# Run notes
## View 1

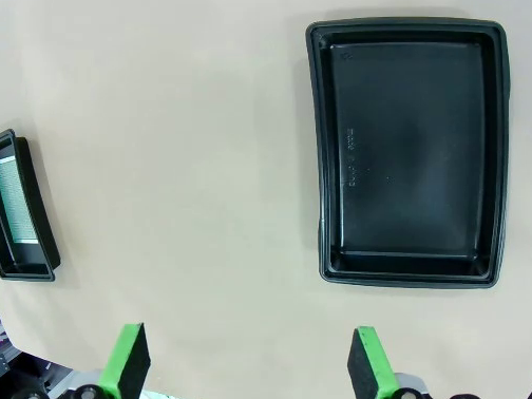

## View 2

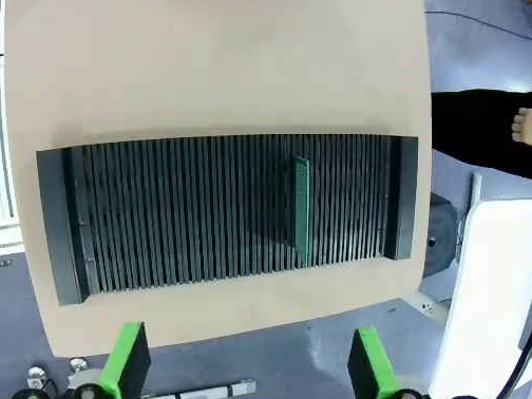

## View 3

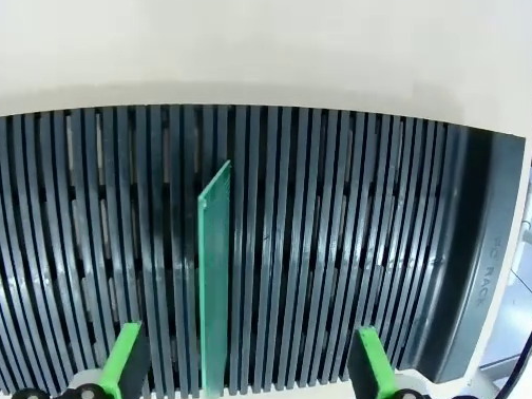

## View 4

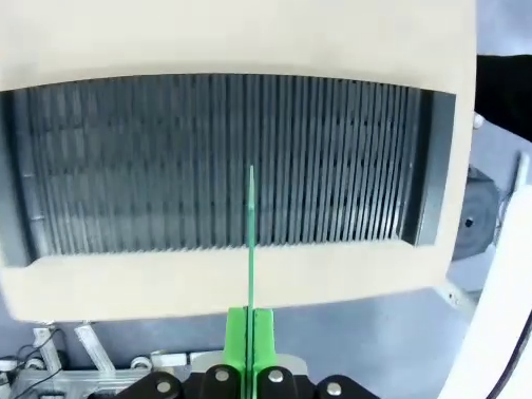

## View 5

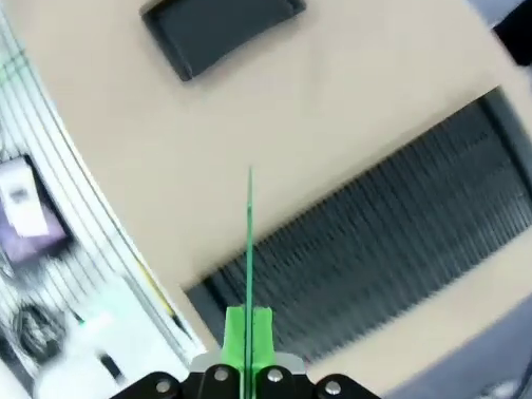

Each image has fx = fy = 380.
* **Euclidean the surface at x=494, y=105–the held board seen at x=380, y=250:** 23.4 centimeters.
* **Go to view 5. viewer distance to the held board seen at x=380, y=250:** 44.6 centimeters.
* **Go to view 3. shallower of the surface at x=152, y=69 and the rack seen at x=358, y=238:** The surface at x=152, y=69.
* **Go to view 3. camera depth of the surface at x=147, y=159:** 17.6 centimeters.
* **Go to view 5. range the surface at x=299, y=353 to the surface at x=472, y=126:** 36.7 centimeters.
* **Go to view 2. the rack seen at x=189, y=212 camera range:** 43.7 centimeters.
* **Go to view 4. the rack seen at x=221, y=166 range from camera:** 36.3 centimeters.
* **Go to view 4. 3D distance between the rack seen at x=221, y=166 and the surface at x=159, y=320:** 122.9 centimeters.
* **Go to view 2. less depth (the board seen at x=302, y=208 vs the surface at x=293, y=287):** The board seen at x=302, y=208.
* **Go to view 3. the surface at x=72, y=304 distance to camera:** 18.3 centimeters.
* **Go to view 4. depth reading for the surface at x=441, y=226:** 46.9 centimeters.
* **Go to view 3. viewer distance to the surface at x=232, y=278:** 20.1 centimeters.
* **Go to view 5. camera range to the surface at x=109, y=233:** 66.7 centimeters.
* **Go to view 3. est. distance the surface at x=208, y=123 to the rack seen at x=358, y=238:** 10.5 centimeters.
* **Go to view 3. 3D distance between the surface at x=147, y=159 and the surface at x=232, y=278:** 7.8 centimeters.
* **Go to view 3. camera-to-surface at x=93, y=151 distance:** 16.7 centimeters.
